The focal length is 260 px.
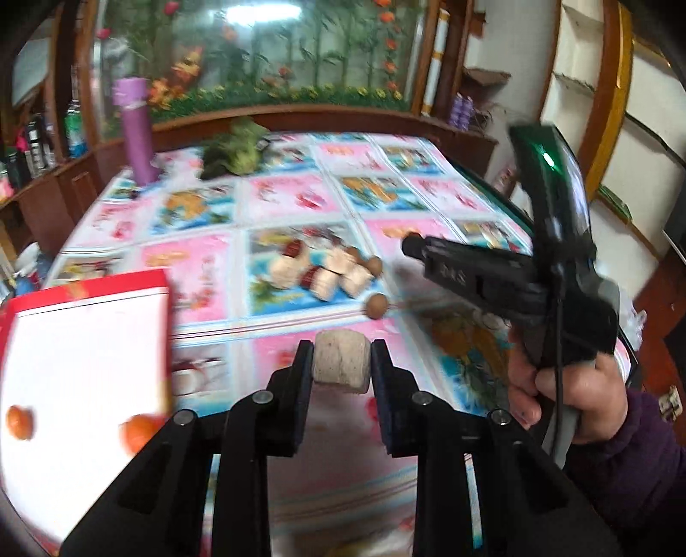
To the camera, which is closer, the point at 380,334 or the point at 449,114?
the point at 380,334

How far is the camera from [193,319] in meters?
0.208

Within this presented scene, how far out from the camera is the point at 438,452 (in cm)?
5.4

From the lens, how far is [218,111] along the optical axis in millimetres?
983

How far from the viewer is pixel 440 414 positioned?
0.069 meters

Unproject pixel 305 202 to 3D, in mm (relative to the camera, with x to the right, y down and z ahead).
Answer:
(-49, -112, 359)

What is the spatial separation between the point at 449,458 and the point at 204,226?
13.47 inches

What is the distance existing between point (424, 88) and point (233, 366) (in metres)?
1.647

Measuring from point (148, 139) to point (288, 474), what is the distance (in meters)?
0.550

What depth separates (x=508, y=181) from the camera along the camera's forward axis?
1227 millimetres

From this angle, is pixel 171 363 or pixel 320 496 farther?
pixel 171 363

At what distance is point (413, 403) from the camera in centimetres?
7.5

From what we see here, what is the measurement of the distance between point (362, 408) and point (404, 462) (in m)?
0.050

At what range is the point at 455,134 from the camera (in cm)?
125.3

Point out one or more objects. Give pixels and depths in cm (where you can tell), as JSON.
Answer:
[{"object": "red-rimmed box", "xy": [86, 342]}, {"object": "pale cut chunk", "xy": [340, 361], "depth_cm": 10.9}, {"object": "worktop", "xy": [299, 201], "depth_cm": 36.1}]

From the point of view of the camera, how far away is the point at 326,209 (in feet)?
1.150

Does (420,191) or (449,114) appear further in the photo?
(449,114)

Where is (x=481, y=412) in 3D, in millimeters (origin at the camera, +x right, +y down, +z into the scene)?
(114, 105, 172)
